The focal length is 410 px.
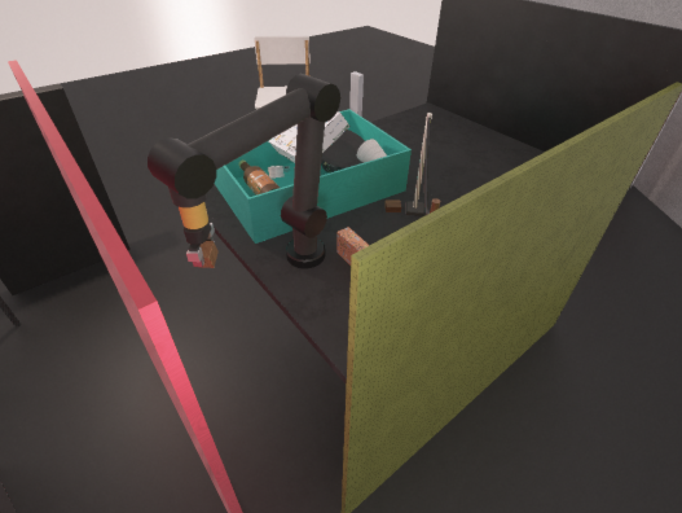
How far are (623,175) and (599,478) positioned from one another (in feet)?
3.76

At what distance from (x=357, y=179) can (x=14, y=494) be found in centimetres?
168.8

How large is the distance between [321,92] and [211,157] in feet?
0.97

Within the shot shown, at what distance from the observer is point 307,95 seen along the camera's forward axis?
918 mm

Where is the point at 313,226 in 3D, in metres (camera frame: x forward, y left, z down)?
(1.133, 0.076, -0.087)

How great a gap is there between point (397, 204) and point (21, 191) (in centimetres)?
184.3

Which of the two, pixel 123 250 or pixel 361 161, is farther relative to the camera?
pixel 361 161

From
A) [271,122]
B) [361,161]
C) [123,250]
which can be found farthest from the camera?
[361,161]

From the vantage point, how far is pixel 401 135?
6.138ft

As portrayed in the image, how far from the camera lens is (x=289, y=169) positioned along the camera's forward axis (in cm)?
161.1

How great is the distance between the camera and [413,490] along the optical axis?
62.48 inches

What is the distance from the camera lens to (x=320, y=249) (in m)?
1.23

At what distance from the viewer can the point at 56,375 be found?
191.2cm

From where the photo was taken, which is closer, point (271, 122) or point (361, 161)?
point (271, 122)

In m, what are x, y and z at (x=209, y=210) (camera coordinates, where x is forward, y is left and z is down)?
(1.426, 0.459, -0.163)

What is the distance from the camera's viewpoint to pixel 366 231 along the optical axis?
4.445 feet

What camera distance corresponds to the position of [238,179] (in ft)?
5.15

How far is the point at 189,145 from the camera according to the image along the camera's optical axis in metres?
0.78

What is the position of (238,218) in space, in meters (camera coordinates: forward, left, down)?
(1.383, 0.345, -0.132)

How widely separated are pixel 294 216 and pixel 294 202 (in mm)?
39

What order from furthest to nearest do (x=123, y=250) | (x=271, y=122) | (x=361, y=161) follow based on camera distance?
(x=361, y=161) → (x=271, y=122) → (x=123, y=250)

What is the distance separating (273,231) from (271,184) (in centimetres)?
15.3
